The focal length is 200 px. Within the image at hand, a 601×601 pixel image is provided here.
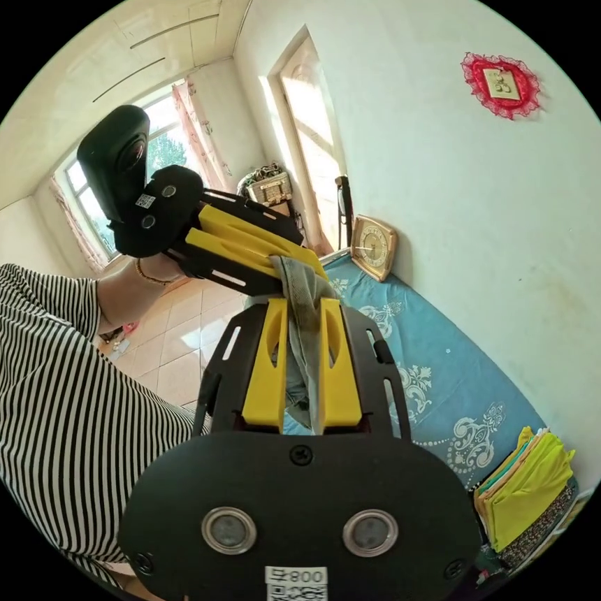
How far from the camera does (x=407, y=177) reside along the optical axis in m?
0.769

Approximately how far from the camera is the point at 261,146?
263.5 centimetres

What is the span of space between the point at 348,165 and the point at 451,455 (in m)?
1.710

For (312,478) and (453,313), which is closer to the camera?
(312,478)

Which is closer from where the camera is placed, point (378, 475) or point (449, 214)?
point (378, 475)

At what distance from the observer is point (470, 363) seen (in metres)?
0.679

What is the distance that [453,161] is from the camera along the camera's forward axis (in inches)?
19.68

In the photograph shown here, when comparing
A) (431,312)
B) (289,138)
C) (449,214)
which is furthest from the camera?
(289,138)

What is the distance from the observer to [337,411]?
0.200 ft

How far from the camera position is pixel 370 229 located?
1.181 metres

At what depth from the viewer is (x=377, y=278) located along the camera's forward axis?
1248mm

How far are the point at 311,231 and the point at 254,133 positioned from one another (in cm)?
204.0

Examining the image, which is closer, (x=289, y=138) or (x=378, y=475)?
(x=378, y=475)

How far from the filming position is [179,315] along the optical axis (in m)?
2.904

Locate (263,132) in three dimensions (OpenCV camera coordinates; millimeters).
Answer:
(-567, -2576, 2343)

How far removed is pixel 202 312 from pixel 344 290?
2.334m

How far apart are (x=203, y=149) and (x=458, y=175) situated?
357.2 centimetres

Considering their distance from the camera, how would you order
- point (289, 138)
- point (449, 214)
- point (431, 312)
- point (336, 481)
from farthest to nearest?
point (289, 138) > point (431, 312) > point (449, 214) > point (336, 481)

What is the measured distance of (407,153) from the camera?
2.260ft

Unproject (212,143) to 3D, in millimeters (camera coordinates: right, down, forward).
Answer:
(-1425, -2530, 2388)

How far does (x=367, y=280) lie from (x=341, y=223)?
60.8cm

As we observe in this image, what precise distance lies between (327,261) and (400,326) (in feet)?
2.491

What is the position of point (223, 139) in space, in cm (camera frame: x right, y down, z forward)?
(-124.4, -261.7, 242.4)
